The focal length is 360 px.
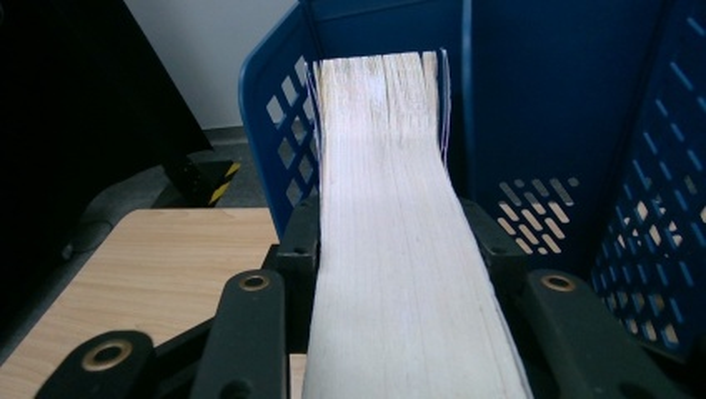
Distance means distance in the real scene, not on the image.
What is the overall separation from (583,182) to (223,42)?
4.877 feet

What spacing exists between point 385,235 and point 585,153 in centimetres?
18.5

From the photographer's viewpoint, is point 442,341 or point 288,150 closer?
point 442,341

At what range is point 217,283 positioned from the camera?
430 millimetres

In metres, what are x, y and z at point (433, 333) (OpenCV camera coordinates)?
(0.016, 0.026, 0.071)

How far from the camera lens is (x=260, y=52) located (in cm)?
15.1

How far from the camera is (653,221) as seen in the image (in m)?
0.172

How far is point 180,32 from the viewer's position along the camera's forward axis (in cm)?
141.2

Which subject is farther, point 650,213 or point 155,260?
point 155,260

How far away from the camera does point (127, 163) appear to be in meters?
1.549

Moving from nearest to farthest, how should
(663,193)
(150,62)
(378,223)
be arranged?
(378,223) < (663,193) < (150,62)

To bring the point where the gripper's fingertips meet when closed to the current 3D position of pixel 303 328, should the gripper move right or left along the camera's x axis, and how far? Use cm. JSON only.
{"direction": "left", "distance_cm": 1.9}

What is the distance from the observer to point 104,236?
1558 millimetres

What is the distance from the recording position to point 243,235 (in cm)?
47.5

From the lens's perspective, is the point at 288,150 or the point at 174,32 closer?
the point at 288,150

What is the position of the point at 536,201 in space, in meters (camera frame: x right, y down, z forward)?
(0.130, 0.002, 0.253)

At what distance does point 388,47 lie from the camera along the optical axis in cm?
19.3

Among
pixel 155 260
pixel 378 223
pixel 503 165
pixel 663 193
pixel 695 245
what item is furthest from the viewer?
pixel 155 260

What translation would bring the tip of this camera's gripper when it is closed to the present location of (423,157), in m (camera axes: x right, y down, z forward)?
(0.016, -0.021, 0.014)

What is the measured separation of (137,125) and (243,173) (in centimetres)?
45.6

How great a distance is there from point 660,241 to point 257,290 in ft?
0.619

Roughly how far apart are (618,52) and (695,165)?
6.7cm

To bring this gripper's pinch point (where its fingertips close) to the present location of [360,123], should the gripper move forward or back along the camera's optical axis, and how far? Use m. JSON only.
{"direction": "forward", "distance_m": 0.033}

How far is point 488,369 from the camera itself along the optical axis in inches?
2.57

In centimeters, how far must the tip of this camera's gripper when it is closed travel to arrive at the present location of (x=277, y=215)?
6.6

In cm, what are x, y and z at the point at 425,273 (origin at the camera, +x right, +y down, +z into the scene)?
(1.6, 1.7, 8.1)

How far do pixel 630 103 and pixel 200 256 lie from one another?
0.459m
